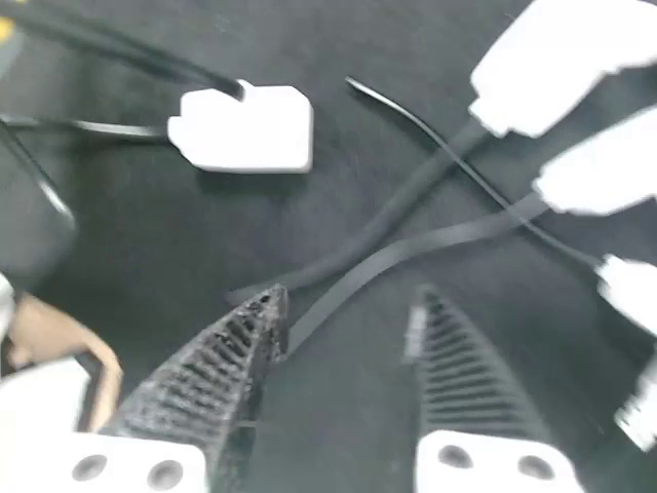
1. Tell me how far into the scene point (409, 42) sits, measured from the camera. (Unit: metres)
0.202
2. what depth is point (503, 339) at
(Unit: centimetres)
20.2
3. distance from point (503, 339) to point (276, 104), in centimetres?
13.8
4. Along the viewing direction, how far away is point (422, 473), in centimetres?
7.2
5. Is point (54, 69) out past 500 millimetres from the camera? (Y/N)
N
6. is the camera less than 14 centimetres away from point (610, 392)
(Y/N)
N
